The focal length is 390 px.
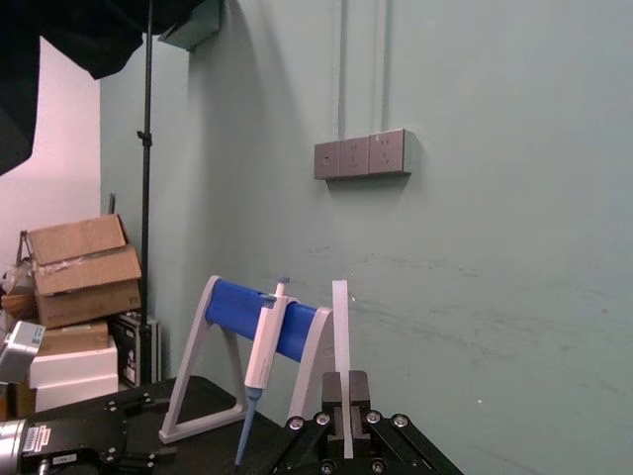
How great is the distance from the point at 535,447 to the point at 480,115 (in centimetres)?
58.0

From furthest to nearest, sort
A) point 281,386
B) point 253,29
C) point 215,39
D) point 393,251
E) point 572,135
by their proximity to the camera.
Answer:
point 215,39, point 253,29, point 281,386, point 393,251, point 572,135

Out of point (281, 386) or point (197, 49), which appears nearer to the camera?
point (281, 386)

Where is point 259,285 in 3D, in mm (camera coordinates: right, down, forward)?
(-185, 127, 1186)

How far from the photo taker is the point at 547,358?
0.630 metres

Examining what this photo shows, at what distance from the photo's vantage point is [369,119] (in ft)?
2.872

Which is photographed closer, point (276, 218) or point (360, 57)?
point (360, 57)

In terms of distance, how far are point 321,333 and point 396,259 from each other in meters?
0.413

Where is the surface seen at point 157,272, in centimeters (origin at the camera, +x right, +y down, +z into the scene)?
(-72.7, 12.9, 173.6)

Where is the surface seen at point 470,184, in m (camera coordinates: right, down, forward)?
(0.276, -0.109, 0.715)

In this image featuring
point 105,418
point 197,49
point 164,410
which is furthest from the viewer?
point 197,49

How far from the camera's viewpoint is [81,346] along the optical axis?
1.583 m

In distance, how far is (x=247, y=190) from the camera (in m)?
1.217

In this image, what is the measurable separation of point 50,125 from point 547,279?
2576 mm

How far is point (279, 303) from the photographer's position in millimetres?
503

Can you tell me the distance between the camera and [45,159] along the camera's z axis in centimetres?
220.2

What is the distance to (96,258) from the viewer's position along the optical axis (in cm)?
167.8

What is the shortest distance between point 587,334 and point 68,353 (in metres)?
1.746

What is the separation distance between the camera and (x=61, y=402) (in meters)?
1.507

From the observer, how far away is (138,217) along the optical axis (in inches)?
76.90

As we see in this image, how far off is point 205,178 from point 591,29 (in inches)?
46.06

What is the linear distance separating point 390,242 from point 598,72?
1.490 ft
